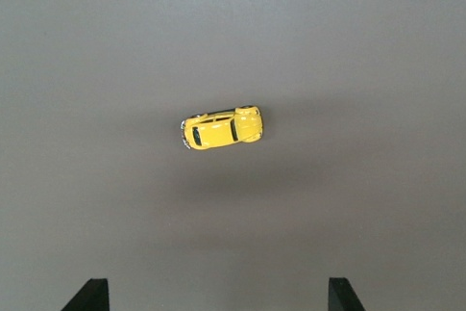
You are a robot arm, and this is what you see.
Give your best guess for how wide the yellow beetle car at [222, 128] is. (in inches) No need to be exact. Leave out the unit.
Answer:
2
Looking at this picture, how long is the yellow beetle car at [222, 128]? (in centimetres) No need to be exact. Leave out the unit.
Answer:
11
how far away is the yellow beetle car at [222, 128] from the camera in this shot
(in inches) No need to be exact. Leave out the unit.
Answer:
19
